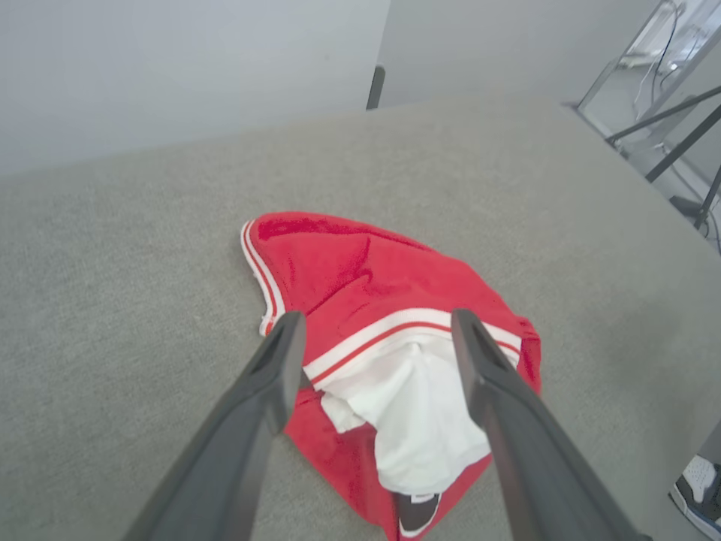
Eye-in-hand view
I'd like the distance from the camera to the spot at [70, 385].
21.9 cm, roughly.
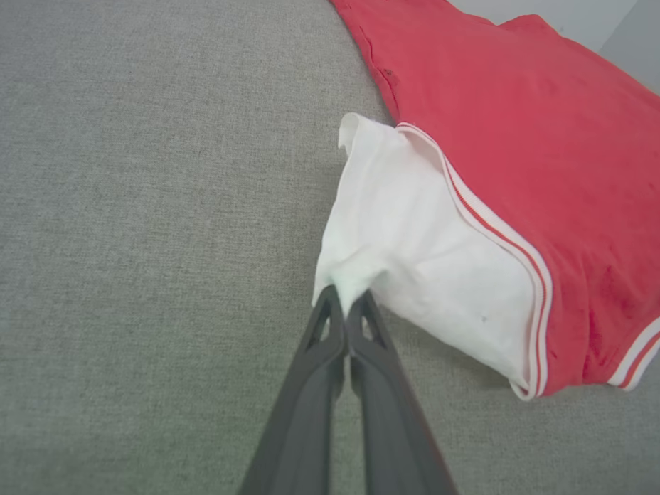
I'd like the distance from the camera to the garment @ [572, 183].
23.0 cm, roughly.
